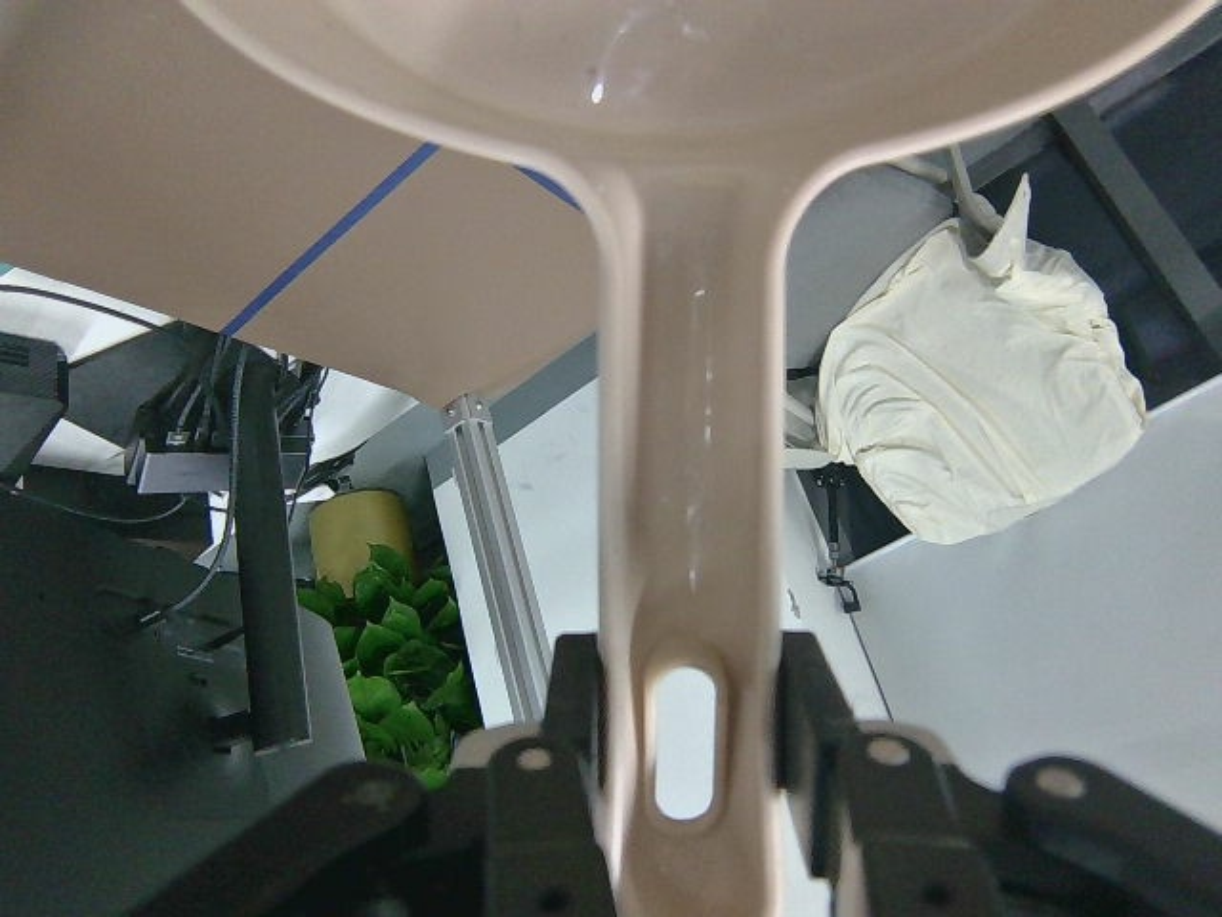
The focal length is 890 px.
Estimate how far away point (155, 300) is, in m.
0.570
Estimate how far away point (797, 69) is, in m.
0.185
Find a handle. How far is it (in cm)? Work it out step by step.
Position in the image: (694, 316)
Endpoints: (599, 542), (775, 544)
Apparent span = √((775 - 599)² + (544 - 542)²) = 176 px
True span ≈ 2.9 cm
Distance from the camera = focal length · true span / apparent span = 890 · 2.9 / 176 = 14.7 cm
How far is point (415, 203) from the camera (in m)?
0.561
